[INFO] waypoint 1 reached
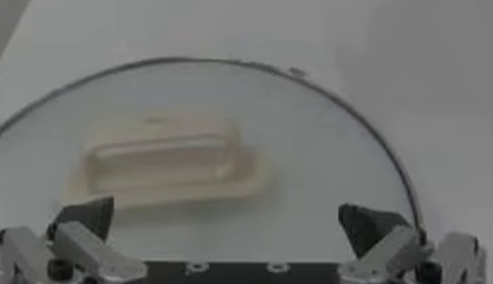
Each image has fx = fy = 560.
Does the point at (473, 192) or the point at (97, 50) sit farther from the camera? point at (97, 50)
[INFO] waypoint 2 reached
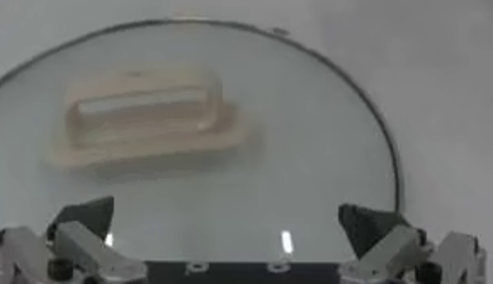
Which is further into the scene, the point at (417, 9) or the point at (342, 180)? point at (417, 9)
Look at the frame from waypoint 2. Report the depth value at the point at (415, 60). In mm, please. 409
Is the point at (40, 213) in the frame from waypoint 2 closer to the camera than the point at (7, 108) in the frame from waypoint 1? yes
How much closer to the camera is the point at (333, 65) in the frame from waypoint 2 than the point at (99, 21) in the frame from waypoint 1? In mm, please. 90
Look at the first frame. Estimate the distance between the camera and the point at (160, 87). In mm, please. 412
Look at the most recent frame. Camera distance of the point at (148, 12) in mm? 453
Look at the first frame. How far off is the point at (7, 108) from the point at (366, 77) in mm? 272
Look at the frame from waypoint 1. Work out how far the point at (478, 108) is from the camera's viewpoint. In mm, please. 407
